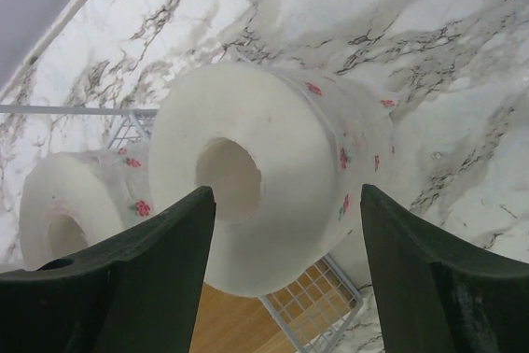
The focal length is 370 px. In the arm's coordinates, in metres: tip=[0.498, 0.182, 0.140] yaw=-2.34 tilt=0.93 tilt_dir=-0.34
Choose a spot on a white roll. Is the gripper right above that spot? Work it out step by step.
White roll: pixel (280, 136)
Spot straight below the gripper: (291, 193)
Offset right in the image ≈ -0.004 m
Offset up in the image ≈ 0.023 m
Image right, in the arm's axes = (cos(yaw), sin(yaw)) = (cos(-2.34), sin(-2.34)) = (-0.696, -0.718)
Image up, in the arm's axes = (-sin(yaw), cos(yaw)) = (0.718, -0.696)
Move = offset right * image right + offset up * image up = -0.004 * (-0.696, -0.718) + 0.023 * (0.718, -0.696) = (0.019, -0.013) m
Goal = tip + move = (0.498, 0.182) + (0.019, -0.013) = (0.517, 0.169) m
Length of the move = sqrt(0.019^2 + (-0.013)^2) = 0.023 m
Lined up (within 0.02 m)? 0.023 >= 0.02, so no
